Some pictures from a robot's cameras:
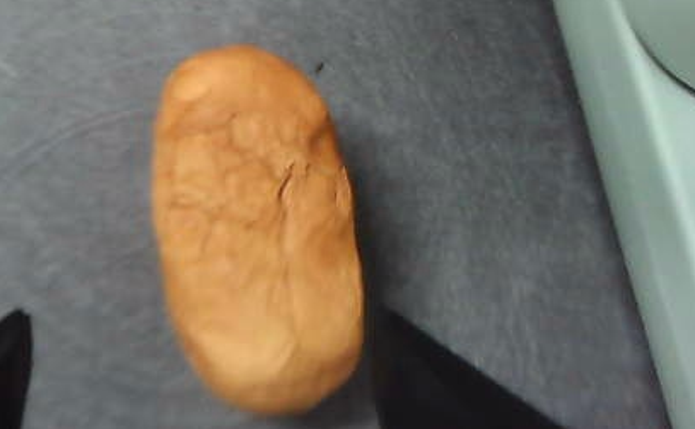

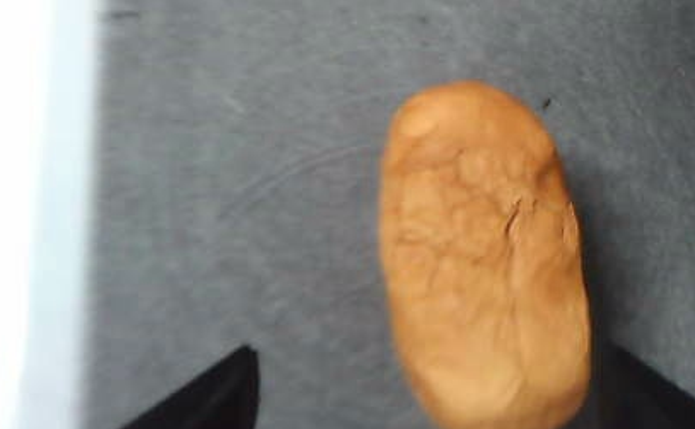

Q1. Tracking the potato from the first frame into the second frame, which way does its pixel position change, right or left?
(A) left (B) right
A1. B

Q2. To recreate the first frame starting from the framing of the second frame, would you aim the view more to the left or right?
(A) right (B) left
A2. A

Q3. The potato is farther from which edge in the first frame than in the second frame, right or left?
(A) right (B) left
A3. A

